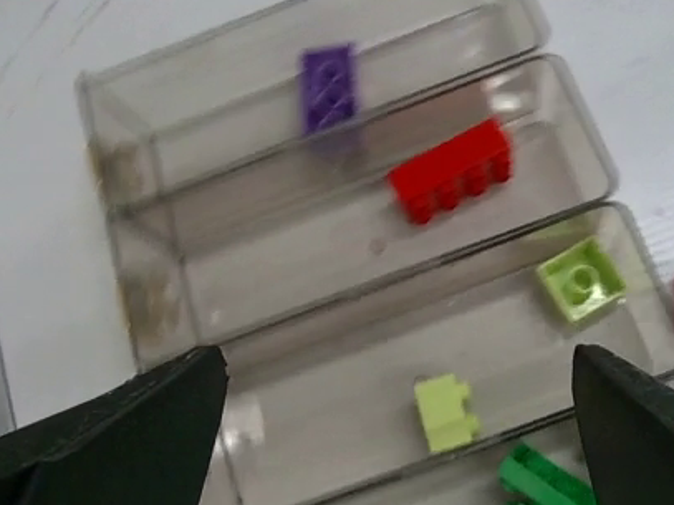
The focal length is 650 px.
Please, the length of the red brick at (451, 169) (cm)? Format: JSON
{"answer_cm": 6.2}
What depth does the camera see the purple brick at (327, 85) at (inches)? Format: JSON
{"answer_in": 14.0}
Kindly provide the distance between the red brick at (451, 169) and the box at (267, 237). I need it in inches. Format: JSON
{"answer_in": 4.4}
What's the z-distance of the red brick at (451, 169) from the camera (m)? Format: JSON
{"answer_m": 0.320}
